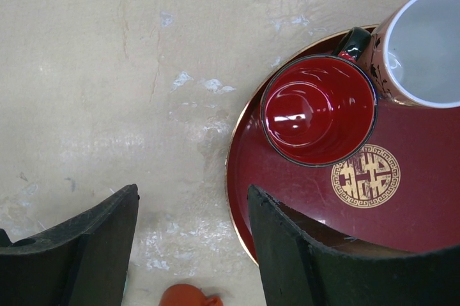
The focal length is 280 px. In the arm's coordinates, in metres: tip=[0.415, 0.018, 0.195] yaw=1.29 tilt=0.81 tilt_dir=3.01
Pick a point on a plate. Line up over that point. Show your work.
Plate: pixel (429, 216)
Spot straight below the gripper: (215, 177)
Offset right in the image ≈ 0.231 m
Offset up in the image ≈ -0.039 m
Image right, in the arm's axes = (cos(yaw), sin(yaw)) = (cos(1.29), sin(1.29)) = (0.277, 0.961)
Image up, in the arm's axes = (-sin(yaw), cos(yaw)) = (-0.961, 0.277)
Move = offset right × image right + offset up × image up = 0.231 × (0.277, 0.961) + (-0.039) × (-0.961, 0.277) = (0.101, 0.211) m
Target = tip + move = (0.415, 0.018) + (0.101, 0.211) = (0.516, 0.229) m
Length of the move = √(0.101² + 0.211²) = 0.234 m
Lined up before the move (within 0.02 m)? 0.234 ≥ 0.02, so no
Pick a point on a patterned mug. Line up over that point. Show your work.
Patterned mug: pixel (429, 51)
Spot straight below the gripper: (215, 177)
Offset right in the image ≈ 0.183 m
Offset up in the image ≈ 0.114 m
Image right, in the arm's axes = (cos(yaw), sin(yaw)) = (cos(1.29), sin(1.29)) = (0.277, 0.961)
Image up, in the arm's axes = (-sin(yaw), cos(yaw)) = (-0.961, 0.277)
Move = offset right × image right + offset up × image up = 0.183 × (0.277, 0.961) + 0.114 × (-0.961, 0.277) = (-0.059, 0.207) m
Target = tip + move = (0.415, 0.018) + (-0.059, 0.207) = (0.356, 0.225) m
Length of the move = √((-0.059)² + 0.207²) = 0.215 m
Lined up before the move (within 0.02 m)? 0.215 ≥ 0.02, so no
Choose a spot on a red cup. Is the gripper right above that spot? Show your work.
Red cup: pixel (319, 108)
Spot straight below the gripper: (215, 177)
Offset right in the image ≈ 0.110 m
Offset up in the image ≈ 0.077 m
Image right, in the arm's axes = (cos(yaw), sin(yaw)) = (cos(1.29), sin(1.29)) = (0.277, 0.961)
Image up, in the arm's axes = (-sin(yaw), cos(yaw)) = (-0.961, 0.277)
Move = offset right × image right + offset up × image up = 0.110 × (0.277, 0.961) + 0.077 × (-0.961, 0.277) = (-0.044, 0.127) m
Target = tip + move = (0.415, 0.018) + (-0.044, 0.127) = (0.371, 0.145) m
Length of the move = √((-0.044)² + 0.127²) = 0.134 m
Lined up (within 0.02 m)? 0.134 ≥ 0.02, so no
